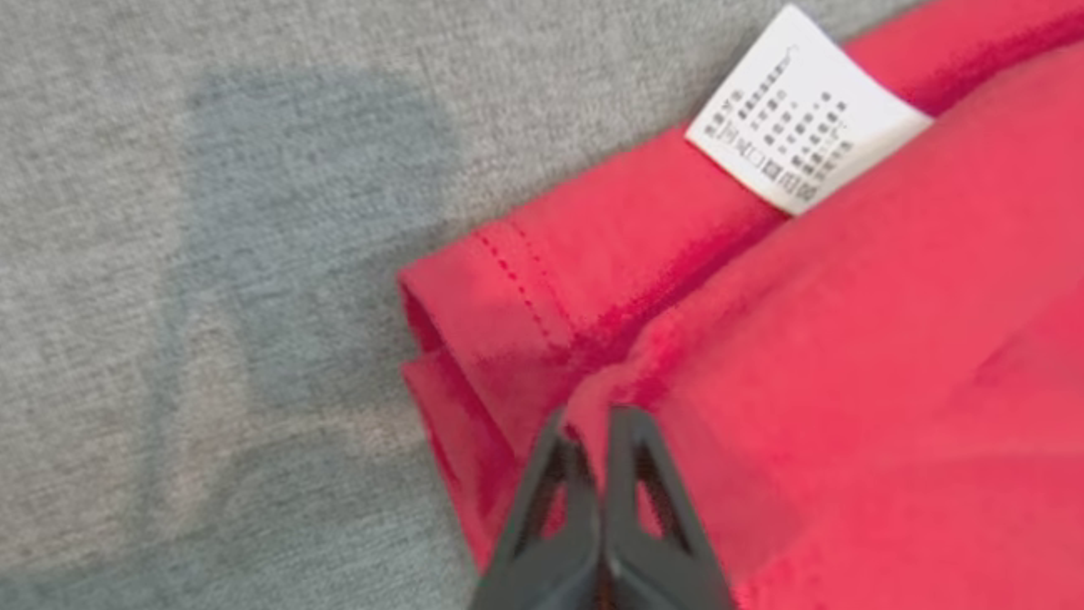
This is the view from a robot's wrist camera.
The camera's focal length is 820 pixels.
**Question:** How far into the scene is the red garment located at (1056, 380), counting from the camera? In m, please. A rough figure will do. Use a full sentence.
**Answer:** The z-distance from the camera to the red garment located at (1056, 380) is 0.16 m.

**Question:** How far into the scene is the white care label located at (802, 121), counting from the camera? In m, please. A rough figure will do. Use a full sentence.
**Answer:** The z-distance from the camera to the white care label located at (802, 121) is 0.14 m.

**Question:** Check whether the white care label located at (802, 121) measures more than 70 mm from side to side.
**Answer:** nope

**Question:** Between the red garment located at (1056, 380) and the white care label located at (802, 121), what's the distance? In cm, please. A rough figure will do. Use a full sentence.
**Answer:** Measured point to point, the red garment located at (1056, 380) and the white care label located at (802, 121) are 7 cm apart.

